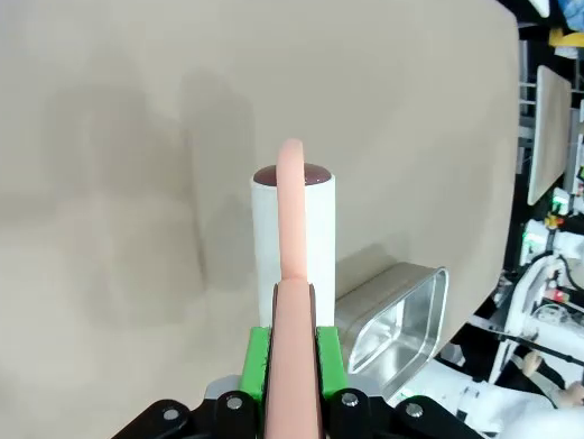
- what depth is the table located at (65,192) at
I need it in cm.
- 18.3 cm
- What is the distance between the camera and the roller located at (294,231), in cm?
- 16.6 cm
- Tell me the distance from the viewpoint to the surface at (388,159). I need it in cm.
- 38.8 cm
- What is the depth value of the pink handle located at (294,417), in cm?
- 10.2 cm
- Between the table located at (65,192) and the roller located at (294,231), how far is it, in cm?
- 11.7 cm
